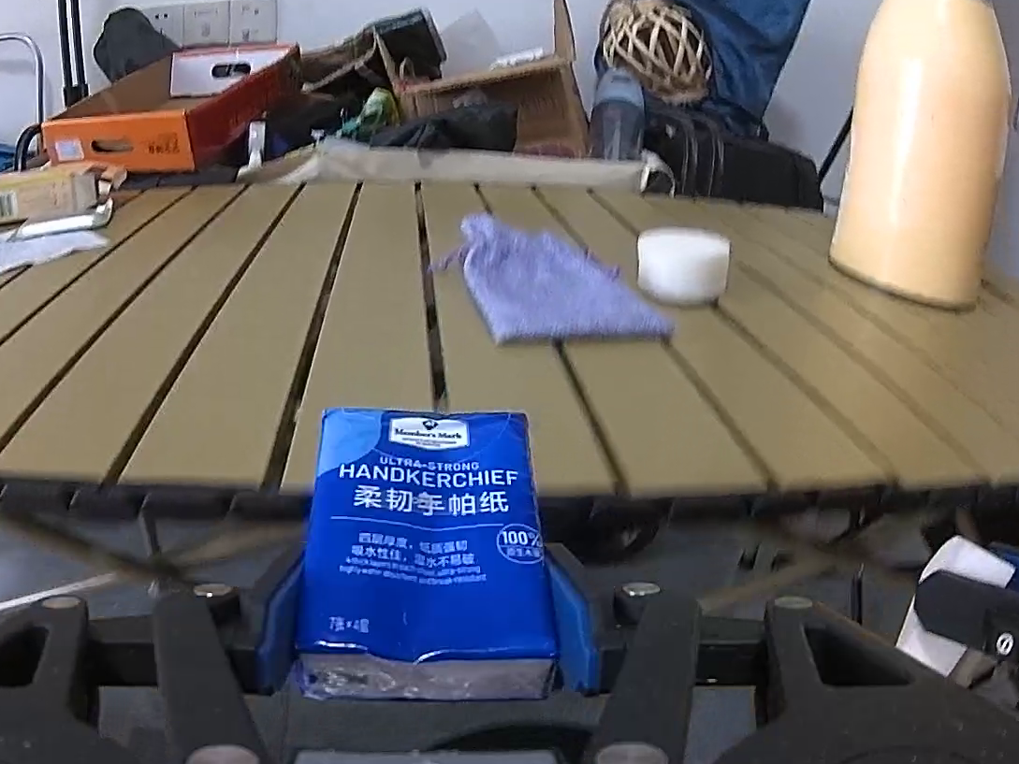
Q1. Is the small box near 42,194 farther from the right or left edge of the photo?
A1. right

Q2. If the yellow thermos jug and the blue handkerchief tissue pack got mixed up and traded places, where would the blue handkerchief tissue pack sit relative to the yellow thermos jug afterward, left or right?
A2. right

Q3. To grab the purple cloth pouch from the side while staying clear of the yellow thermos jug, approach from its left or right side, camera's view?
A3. left

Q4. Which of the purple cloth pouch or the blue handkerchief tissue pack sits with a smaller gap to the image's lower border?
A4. the blue handkerchief tissue pack

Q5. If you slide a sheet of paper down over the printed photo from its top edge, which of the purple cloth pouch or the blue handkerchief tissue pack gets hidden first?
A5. the purple cloth pouch

